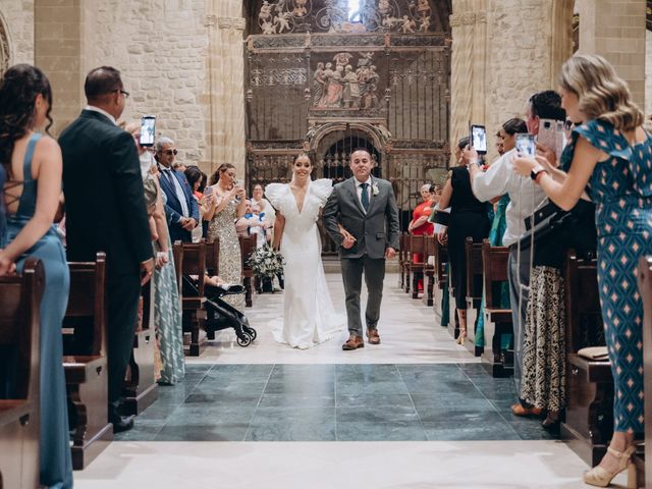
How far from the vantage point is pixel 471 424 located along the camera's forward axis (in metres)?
4.73

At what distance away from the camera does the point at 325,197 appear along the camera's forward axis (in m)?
7.82

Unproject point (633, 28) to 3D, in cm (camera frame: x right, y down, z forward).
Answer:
(362, -255, 997)

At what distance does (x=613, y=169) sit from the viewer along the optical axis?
136 inches

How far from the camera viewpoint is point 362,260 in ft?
25.1

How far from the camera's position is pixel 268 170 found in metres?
19.1

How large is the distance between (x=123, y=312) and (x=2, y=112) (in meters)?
1.48

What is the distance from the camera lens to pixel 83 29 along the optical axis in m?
10.3

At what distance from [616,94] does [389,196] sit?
422 cm

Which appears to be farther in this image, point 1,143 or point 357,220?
point 357,220

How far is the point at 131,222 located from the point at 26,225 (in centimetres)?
117

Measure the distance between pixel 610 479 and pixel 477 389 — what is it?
2.13 m

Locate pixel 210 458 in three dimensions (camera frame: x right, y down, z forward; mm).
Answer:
(-555, 1030, 4066)

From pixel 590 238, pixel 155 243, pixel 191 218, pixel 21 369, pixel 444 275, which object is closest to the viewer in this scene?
pixel 21 369

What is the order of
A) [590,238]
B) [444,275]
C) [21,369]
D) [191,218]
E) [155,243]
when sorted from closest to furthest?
1. [21,369]
2. [590,238]
3. [155,243]
4. [191,218]
5. [444,275]

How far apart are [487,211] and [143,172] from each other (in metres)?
3.50

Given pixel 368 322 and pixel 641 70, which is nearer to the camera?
pixel 368 322

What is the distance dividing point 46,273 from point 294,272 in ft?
15.3

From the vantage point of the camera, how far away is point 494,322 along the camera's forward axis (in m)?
6.08

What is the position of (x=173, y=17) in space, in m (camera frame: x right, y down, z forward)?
(-3.01, -4.48, 16.73)

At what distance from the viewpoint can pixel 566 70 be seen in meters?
3.54

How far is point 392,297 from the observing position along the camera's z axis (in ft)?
41.4

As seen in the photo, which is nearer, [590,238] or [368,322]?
[590,238]
